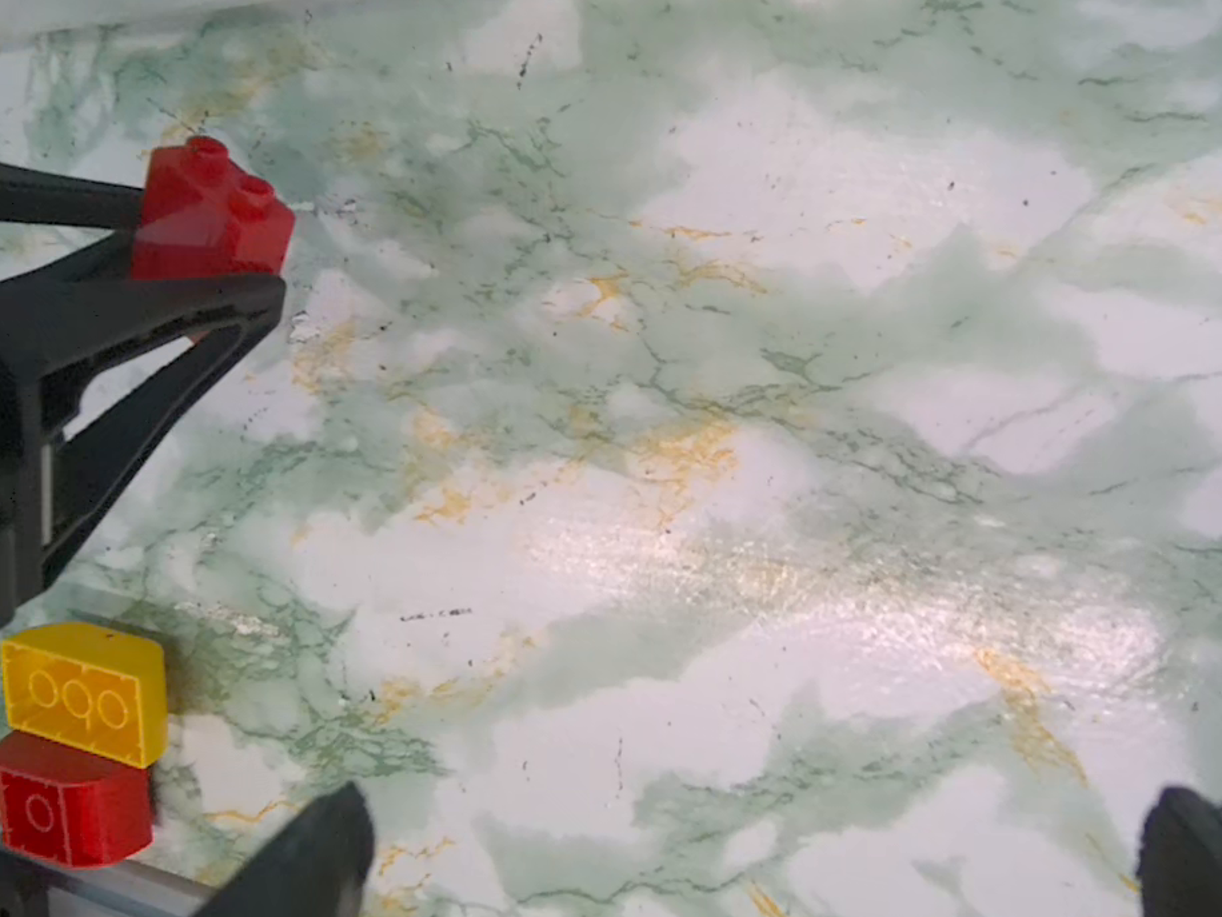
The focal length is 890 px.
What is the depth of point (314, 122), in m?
0.272
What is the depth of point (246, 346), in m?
0.225
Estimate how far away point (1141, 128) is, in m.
0.206
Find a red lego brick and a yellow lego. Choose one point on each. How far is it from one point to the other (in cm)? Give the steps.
Red lego brick: at (75, 800), depth ≈ 31.7 cm
Yellow lego: at (83, 677), depth ≈ 30.8 cm
Offset across the image ≈ 4.5 cm
Depth offset = 31.7 - 30.8 = 0.9 cm
Distance = sqrt(offset across the image^2 + depth offset^2) = sqrt(4.5^2 + 0.9^2) = 4.6 cm
